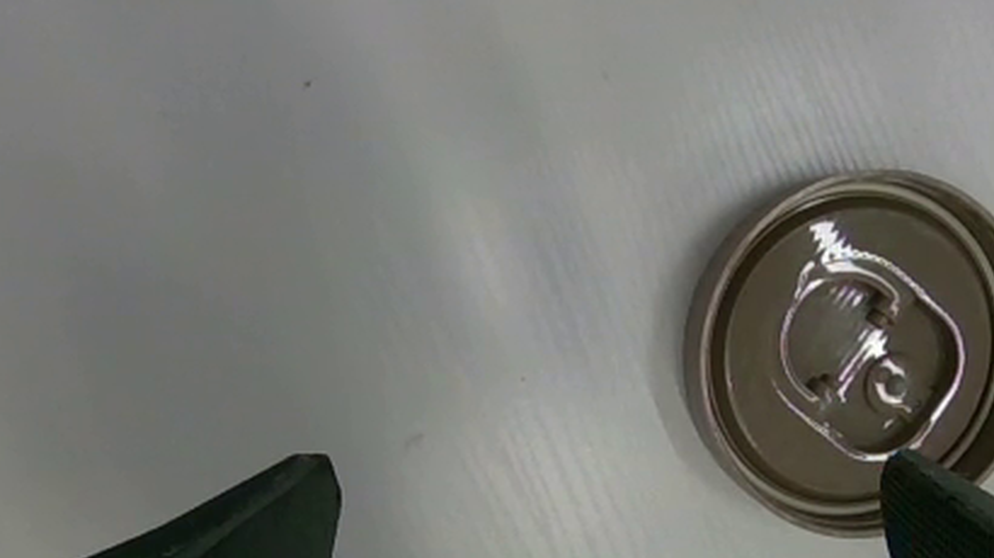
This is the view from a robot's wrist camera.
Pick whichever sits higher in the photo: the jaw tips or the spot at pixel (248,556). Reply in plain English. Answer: In the photo, the jaw tips appear higher than the spot at pixel (248,556).
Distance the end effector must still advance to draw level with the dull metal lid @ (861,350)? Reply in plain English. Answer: Moving straight along its axis, the tool tip reaches the level of the dull metal lid @ (861,350) after 117 millimeters.
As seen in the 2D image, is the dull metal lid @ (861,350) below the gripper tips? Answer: No.
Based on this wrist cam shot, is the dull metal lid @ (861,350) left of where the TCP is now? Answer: No
